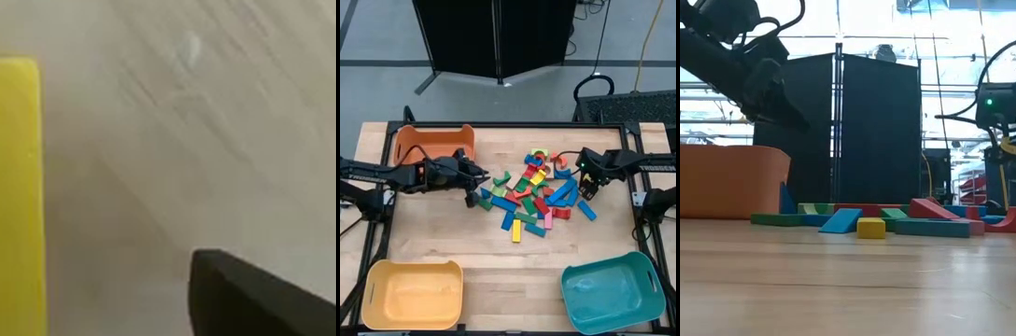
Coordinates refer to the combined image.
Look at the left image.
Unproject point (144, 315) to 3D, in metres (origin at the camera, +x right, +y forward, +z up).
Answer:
(-0.004, 0.124, -0.025)

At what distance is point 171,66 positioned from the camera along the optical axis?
118 mm

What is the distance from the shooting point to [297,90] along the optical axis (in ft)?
0.42

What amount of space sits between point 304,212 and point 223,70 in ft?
0.10

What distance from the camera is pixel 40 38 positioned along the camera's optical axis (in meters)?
0.11

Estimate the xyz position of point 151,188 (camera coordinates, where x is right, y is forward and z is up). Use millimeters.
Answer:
(-3, 120, -3)

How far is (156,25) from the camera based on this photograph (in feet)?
0.38

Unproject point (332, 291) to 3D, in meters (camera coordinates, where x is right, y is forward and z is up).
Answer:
(0.027, 0.137, -0.022)

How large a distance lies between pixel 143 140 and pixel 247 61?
22 mm

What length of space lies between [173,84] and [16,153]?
0.04m

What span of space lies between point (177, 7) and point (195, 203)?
0.03 m

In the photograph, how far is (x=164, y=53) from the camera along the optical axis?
0.385ft

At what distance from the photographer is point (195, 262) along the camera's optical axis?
0.11 meters

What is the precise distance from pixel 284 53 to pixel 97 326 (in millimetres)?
55

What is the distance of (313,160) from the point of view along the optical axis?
13.1cm

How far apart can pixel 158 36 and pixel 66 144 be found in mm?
23

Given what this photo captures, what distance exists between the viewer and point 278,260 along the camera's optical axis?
0.13 meters

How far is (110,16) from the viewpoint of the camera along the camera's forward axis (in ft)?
0.37
